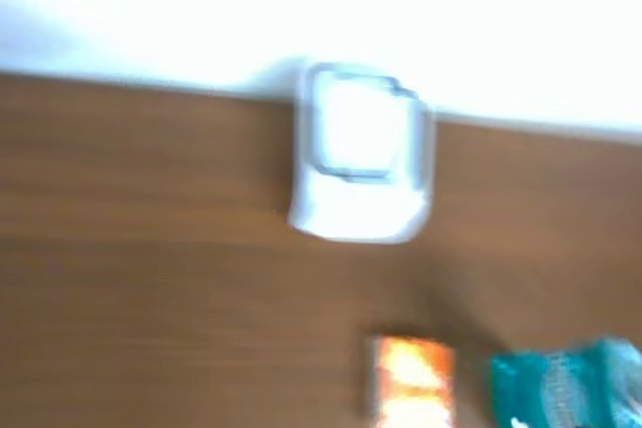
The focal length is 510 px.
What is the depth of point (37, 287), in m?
0.392
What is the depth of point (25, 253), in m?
0.397
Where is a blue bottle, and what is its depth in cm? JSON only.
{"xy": [593, 385], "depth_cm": 33.3}
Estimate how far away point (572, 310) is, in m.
0.484
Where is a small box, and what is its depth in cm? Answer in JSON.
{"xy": [414, 362], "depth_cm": 40.5}
